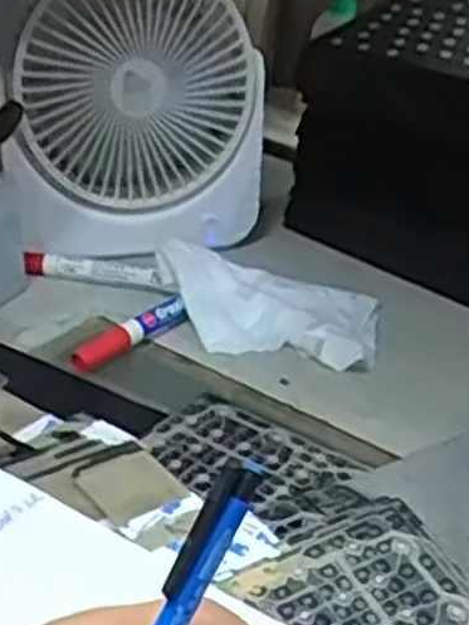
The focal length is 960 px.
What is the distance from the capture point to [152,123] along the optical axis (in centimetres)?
70.6

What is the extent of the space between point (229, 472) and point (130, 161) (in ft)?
1.728

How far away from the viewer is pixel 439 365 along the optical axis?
64.8 centimetres

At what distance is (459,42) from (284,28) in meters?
0.431

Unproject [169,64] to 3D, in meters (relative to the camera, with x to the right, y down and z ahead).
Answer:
(-0.045, -0.166, 0.694)

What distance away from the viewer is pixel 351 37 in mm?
733

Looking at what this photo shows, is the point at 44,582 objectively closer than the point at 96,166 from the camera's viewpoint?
Yes

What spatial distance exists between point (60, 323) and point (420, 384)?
0.246 m

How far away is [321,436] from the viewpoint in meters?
0.556

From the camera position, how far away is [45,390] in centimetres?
58.1

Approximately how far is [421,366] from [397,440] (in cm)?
9.7

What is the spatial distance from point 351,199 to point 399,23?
128 mm

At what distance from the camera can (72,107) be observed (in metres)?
0.704

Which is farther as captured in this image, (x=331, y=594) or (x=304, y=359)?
(x=304, y=359)

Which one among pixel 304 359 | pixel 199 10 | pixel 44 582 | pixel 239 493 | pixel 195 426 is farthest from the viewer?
pixel 199 10

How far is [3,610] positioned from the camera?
1.171 ft

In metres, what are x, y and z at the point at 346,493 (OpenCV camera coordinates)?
(0.056, 0.091, 0.474)

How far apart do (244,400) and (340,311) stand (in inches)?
5.03

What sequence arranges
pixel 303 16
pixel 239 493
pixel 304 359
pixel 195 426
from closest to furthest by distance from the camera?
1. pixel 239 493
2. pixel 195 426
3. pixel 304 359
4. pixel 303 16

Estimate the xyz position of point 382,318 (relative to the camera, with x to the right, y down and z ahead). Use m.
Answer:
(0.104, 0.005, 0.683)

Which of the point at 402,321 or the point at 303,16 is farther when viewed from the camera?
the point at 303,16

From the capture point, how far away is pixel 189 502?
42.6 cm

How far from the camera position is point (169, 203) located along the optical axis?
74.5cm
